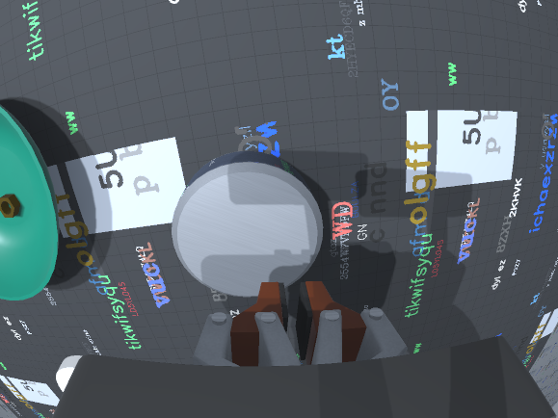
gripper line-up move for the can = 17 mm left, 8 mm up.
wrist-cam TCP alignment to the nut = 202 mm left, 9 mm up.
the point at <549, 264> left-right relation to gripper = Right.
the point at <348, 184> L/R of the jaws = Right.
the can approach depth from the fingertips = 55 mm.
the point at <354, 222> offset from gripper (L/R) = 55 mm right.
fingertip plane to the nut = 81 mm.
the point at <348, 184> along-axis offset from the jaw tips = 91 mm.
